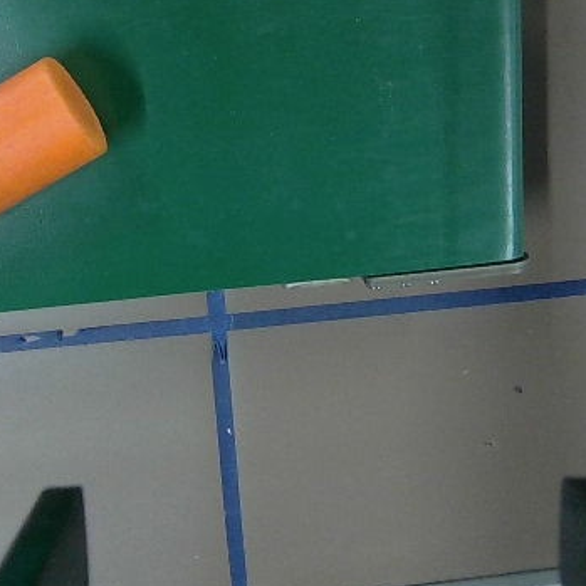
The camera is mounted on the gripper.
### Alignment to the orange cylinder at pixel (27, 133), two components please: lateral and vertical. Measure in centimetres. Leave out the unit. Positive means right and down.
(-10.9, -7.4)

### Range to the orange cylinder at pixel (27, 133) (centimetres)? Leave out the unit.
32.3

